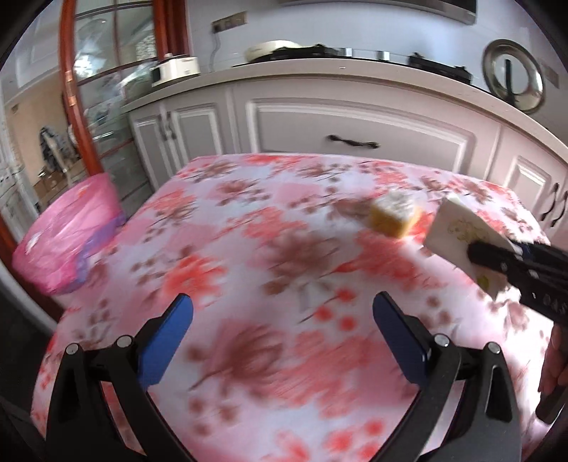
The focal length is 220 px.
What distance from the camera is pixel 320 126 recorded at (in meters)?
0.510

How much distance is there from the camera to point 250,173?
1.204ft

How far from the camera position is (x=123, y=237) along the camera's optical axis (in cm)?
26.7

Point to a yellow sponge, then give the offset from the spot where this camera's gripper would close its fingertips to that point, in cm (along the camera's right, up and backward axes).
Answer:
[394,215], offset (12.0, 5.5, -8.6)

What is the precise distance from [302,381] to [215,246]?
169 mm

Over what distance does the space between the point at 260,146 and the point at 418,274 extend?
586 mm

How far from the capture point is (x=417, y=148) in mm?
421

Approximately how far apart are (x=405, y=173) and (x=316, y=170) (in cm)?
16.7

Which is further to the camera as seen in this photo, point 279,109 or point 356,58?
point 279,109

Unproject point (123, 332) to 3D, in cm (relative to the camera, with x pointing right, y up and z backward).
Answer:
(-15.9, -9.8, -15.8)

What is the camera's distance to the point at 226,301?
0.608ft

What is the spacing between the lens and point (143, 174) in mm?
1223

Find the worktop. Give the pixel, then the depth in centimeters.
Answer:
(249, 249), 23.3 centimeters

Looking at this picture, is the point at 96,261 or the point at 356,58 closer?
the point at 96,261

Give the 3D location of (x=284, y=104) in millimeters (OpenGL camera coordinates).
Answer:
(3, 344, -512)

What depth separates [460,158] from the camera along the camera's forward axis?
37.1cm

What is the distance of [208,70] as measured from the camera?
1034 millimetres

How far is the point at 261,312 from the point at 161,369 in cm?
11.4

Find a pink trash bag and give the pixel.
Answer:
[67,242]

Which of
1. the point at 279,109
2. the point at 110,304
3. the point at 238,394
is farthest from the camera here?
the point at 279,109
